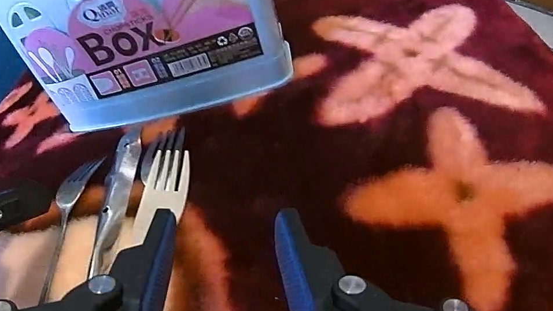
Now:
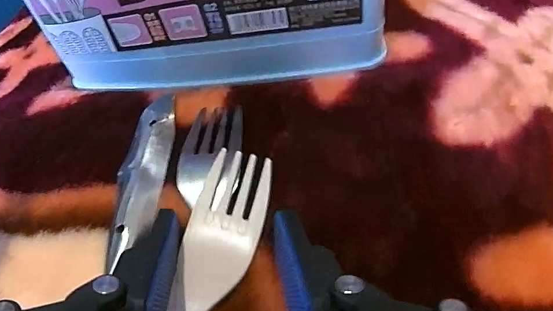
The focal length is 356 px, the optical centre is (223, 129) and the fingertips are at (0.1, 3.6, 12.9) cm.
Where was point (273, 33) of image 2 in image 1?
[202, 72]
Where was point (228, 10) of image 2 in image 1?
[167, 60]
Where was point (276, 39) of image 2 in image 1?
[205, 76]
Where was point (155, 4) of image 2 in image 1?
[119, 63]
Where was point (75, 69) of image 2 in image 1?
[70, 117]
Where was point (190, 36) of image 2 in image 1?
[146, 82]
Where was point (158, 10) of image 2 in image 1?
[122, 66]
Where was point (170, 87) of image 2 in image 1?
[138, 122]
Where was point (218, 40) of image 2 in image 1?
[165, 83]
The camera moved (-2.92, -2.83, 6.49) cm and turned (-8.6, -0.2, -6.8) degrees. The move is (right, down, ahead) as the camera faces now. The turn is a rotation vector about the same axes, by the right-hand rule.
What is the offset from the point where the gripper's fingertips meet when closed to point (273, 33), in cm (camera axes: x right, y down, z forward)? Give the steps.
Match in image 1: (202, 72)
Lens distortion: small
Without the rotation = (202, 72) rotated by (8.6, 0.2, 6.8) degrees = (213, 13)
Shift in x = 213 − 273 = -60 px
Pixels from centre = 213 − 223 = -10 px
Depth = (focal length × move right − pixels from centre × move ahead) ÷ shift = (356 × (-2.92) − (-10) × 6.49) ÷ (-60) = (-1039.52 − (-64.9)) ÷ (-60) = -974.62 ÷ (-60) = 16.2 cm
Right of the camera ≈ 2.4 cm
Down from the camera ≈ -4.5 cm
From the fingertips = (right, down, depth) − fingertips = (2.4, -4.5, 16.2) − (0.1, 3.6, 12.9) = (2.3, -8.1, 3.3) cm
Between the fingers? no
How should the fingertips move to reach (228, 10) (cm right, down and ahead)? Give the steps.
Match in image 1: (167, 60)
Lens distortion: small
Without the rotation = (167, 60) rotated by (8.6, 0.2, 6.8) degrees = (178, -4)
Shift in x = 178 − 228 = -50 px
Pixels from centre = 178 − 223 = -45 px
Depth = (focal length × move right − pixels from centre × move ahead) ÷ shift = (356 × (-2.92) − (-45) × 6.49) ÷ (-50) = (-1039.52 − (-292.05)) ÷ (-50) = -747.47 ÷ (-50) = 14.9 cm
Right of the camera ≈ 0.2 cm
Down from the camera ≈ -5.2 cm
From the fingertips = (right, down, depth) − fingertips = (0.2, -5.2, 14.9) − (0.1, 3.6, 12.9) = (0.1, -8.8, 2.0) cm
Between the fingers? no
